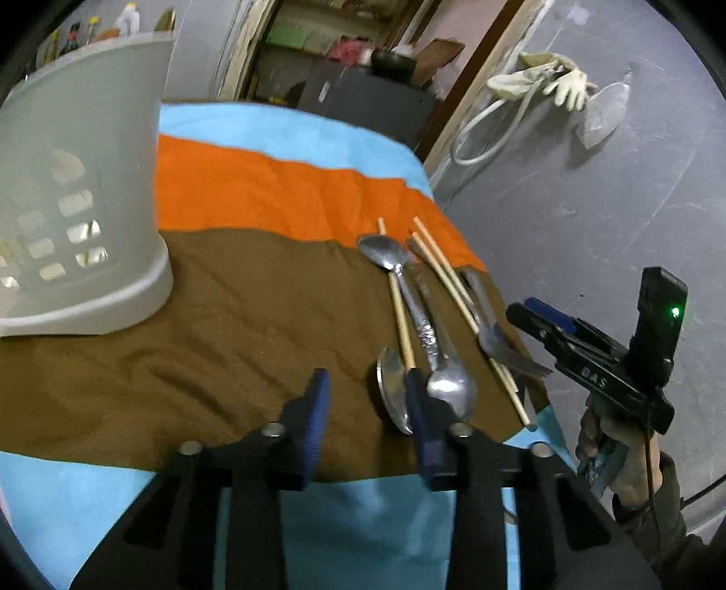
Hey, which is nearer the camera, point [224, 381] or point [365, 334]?
Point [224, 381]

Hey, which is nearer the camera, point [374, 191] or point [529, 514]?
Point [529, 514]

Hey, which is nearer the camera, point [497, 170] or point [134, 212]?
Point [134, 212]

What is the distance between the camera and point [291, 214] (inches)?
8.5 inches

